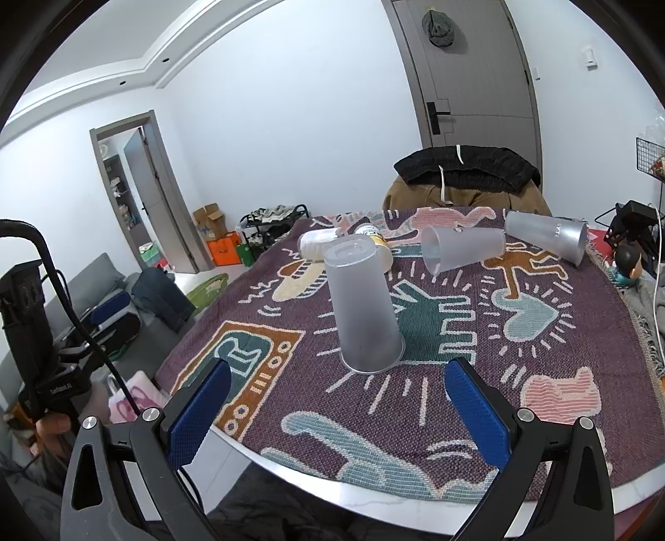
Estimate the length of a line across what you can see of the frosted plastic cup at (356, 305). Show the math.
Actual size ≈ 6.2 cm
Endpoints: (334, 312), (389, 296)
Size in the image = √((389 − 334)² + (312 − 296)²) = 57 px
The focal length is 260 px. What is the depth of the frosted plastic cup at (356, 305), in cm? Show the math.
Distance = focal length × actual size / size in the image = 260 × 6.2 / 57 = 28.3 cm
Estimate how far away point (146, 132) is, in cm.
188.5
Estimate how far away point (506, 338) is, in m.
0.274
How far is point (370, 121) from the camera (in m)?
1.531
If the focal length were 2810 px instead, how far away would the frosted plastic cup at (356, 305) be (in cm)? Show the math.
Distance = focal length × actual size / size in the image = 2810 × 6.2 / 57 = 305.6 cm
